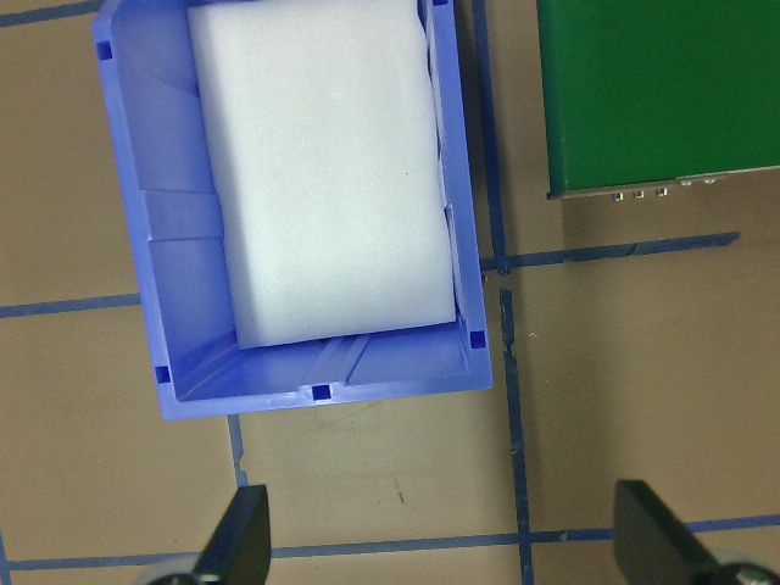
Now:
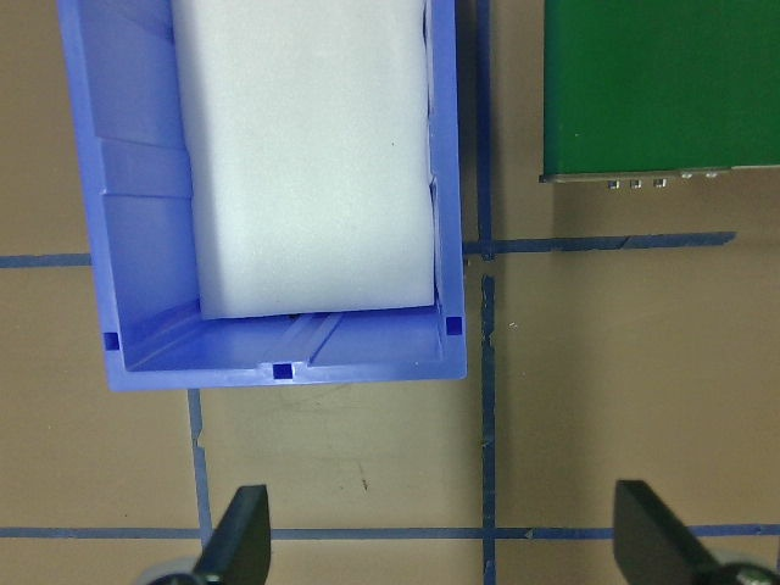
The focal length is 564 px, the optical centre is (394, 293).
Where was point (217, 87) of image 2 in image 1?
[241, 133]
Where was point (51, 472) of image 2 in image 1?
[104, 503]
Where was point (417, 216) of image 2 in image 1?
[434, 238]
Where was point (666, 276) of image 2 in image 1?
[676, 278]
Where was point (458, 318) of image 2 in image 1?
[481, 332]
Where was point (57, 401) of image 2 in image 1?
[106, 435]
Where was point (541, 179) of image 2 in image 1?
[549, 197]
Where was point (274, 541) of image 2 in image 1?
[318, 558]
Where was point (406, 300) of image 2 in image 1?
[429, 318]
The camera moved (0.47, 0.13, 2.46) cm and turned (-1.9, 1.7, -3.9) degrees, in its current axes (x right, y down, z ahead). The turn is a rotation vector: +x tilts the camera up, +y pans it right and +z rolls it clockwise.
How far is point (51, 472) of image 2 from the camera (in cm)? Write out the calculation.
Match in image 1: (104, 503)
Lens distortion: small
Corrected for the turn = (104, 503) rotated by (1.9, -1.7, 3.9) degrees = (73, 464)
Disparity in x = 73 - 51 = 22 px
Pixels from centre = 73 - 394 = -321 px
Depth = (focal length * move right - pixels from centre * move ahead) / disparity = (564 * 0.47 - (-321) * 2.46) / 22 = (265.08 - (-789.66)) / 22 = 1054.74 / 22 = 47.9 cm
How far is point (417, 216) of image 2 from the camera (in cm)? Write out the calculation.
Match in image 1: (434, 238)
Lens distortion: small
Corrected for the turn = (434, 238) rotated by (1.9, -1.7, 3.9) degrees = (422, 221)
Disparity in x = 422 - 417 = 5 px, too small to triangulate
Depth by eye ≈ 39.6 cm
